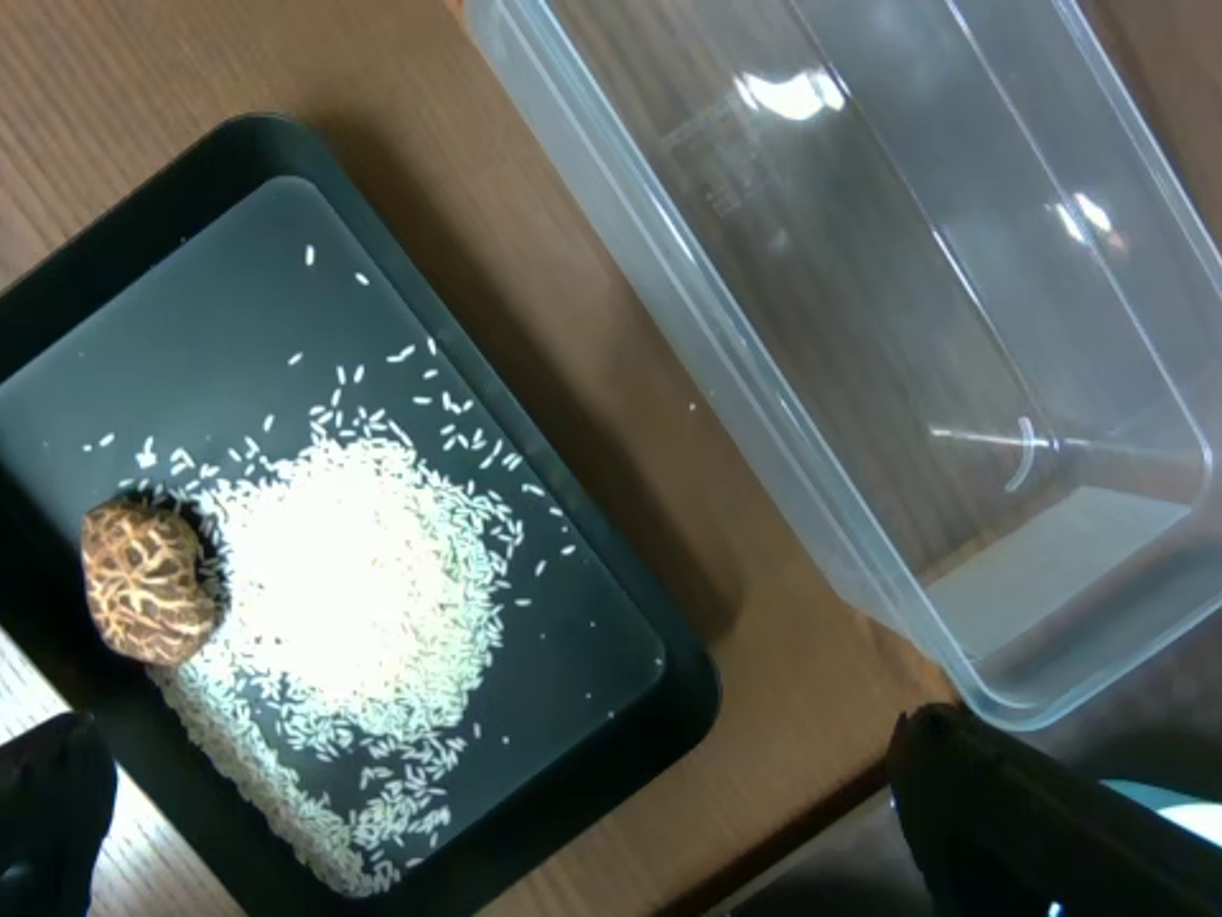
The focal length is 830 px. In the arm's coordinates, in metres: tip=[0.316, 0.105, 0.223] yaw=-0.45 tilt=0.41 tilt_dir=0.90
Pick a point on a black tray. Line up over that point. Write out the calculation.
Black tray: pixel (44, 378)
Where the gripper would land: (446, 513)
Offset right in the image: about -0.154 m
Offset up in the image: about 0.051 m
Image right, in the arm's axes = (cos(yaw), sin(yaw)) = (cos(-0.45), sin(-0.45)) = (0.900, -0.435)
Image up, in the arm's axes = (-sin(yaw), cos(yaw)) = (0.435, 0.900)
Move = offset right * image right + offset up * image up = -0.154 * (0.900, -0.435) + 0.051 * (0.435, 0.900) = (-0.116, 0.113) m
Goal = tip + move = (0.316, 0.105) + (-0.116, 0.113) = (0.200, 0.218) m
Distance to move = sqrt((-0.116)^2 + 0.113^2) = 0.162 m
Lined up to begin with (within 0.02 m)? 0.162 >= 0.02, so no
